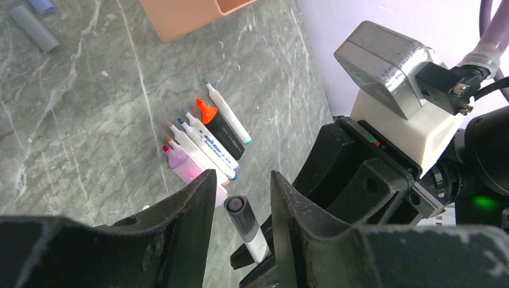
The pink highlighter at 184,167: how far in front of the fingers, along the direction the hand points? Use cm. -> The gripper's remaining advance to be level with the pink highlighter at 184,167 is 7.1cm.
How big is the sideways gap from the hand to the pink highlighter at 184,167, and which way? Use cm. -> To be in line with the pink highlighter at 184,167, the fingertips should slide 6.7cm to the left.
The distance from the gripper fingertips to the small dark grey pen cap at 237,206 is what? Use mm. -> From the end effector fingertips to the small dark grey pen cap at 237,206 it is 25mm.
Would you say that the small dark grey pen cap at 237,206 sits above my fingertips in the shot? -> No.
